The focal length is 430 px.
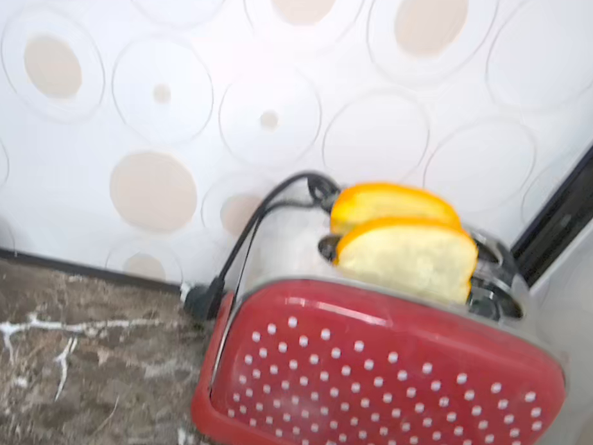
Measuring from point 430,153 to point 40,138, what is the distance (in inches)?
16.61

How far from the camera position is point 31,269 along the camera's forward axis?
18.43 inches

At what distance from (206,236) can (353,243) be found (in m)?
0.255

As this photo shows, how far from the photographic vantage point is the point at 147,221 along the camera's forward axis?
20.29 inches

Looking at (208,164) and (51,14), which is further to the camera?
(208,164)

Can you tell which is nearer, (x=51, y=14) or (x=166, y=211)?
(x=51, y=14)

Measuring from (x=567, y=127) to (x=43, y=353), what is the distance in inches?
22.00

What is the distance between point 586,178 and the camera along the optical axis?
499 millimetres

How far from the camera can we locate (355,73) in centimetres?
45.0

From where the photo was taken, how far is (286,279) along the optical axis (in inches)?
12.17

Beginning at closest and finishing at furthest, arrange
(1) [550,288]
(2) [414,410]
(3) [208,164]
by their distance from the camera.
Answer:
1. (2) [414,410]
2. (3) [208,164]
3. (1) [550,288]

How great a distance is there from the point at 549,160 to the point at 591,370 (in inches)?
7.71

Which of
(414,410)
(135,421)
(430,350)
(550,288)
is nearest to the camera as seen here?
(430,350)

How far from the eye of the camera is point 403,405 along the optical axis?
12.97 inches

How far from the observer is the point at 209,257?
54.7 centimetres

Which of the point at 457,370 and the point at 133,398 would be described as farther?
the point at 133,398

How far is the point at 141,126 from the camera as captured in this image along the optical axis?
457 mm

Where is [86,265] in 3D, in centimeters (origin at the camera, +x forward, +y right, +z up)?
(53.5, -28.2, -5.2)

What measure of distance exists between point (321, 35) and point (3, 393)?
0.428 m

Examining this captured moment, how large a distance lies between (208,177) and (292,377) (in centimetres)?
25.0

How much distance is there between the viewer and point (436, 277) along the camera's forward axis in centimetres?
34.4

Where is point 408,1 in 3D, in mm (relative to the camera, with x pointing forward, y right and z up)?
(423, 89, 173)

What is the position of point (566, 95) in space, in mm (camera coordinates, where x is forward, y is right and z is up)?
(476, 241, 104)
